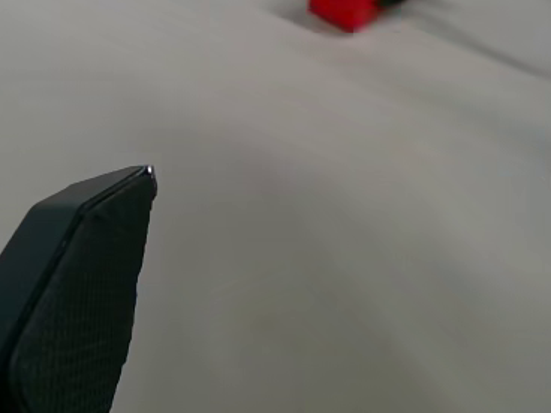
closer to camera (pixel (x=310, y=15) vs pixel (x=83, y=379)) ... pixel (x=83, y=379)
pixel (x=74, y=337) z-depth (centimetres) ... 7.1
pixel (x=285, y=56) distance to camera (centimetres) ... 30.4
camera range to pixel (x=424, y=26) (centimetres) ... 33.4
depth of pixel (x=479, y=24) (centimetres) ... 34.0
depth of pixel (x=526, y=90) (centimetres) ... 29.3
